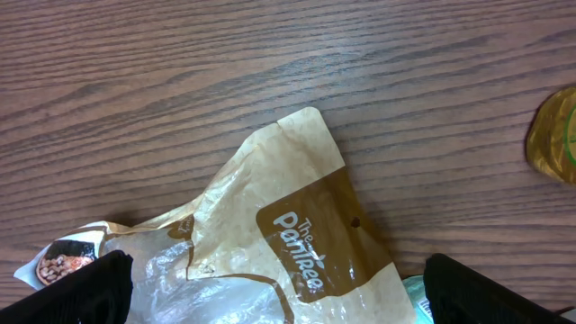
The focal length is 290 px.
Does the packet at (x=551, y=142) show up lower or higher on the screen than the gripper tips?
higher
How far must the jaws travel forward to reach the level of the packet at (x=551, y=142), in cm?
8.5 cm
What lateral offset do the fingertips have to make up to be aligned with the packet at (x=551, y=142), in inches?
right by 6.0 in
